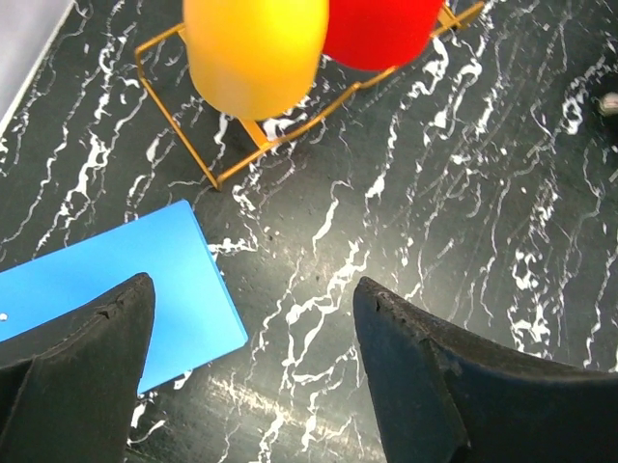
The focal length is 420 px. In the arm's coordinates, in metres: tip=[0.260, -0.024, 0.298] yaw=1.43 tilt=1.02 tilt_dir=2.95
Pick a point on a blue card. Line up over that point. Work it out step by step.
Blue card: at (156, 245)
Where the gripper would land: (233, 291)
Error right in the picture ≈ -0.078 m
Error up in the picture ≈ 0.045 m
Picture right, in the arm's axes = (cos(yaw), sin(yaw)) = (cos(1.43), sin(1.43)) = (0.140, 0.990)
Picture up, in the arm's axes = (-sin(yaw), cos(yaw)) = (-0.990, 0.140)
Move = error right * picture right + error up * picture up = -0.078 * (0.140, 0.990) + 0.045 * (-0.990, 0.140) = (-0.055, -0.071) m
Goal = tip + move = (0.260, -0.024) + (-0.055, -0.071) = (0.205, -0.095) m
Length of the move = sqrt((-0.055)^2 + (-0.071)^2) = 0.090 m
Already lined up (within 0.02 m)? 0.090 >= 0.02, so no
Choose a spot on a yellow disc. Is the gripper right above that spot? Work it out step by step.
Yellow disc: at (253, 39)
Where the gripper would land: (233, 291)
Error right in the picture ≈ 0.002 m
Error up in the picture ≈ 0.116 m
Picture right, in the arm's axes = (cos(yaw), sin(yaw)) = (cos(1.43), sin(1.43)) = (0.140, 0.990)
Picture up, in the arm's axes = (-sin(yaw), cos(yaw)) = (-0.990, 0.140)
Move = error right * picture right + error up * picture up = 0.002 * (0.140, 0.990) + 0.116 * (-0.990, 0.140) = (-0.115, 0.018) m
Goal = tip + move = (0.260, -0.024) + (-0.115, 0.018) = (0.145, -0.006) m
Length of the move = sqrt((-0.115)^2 + 0.018^2) = 0.116 m
Lined up (within 0.02 m)? 0.116 >= 0.02, so no
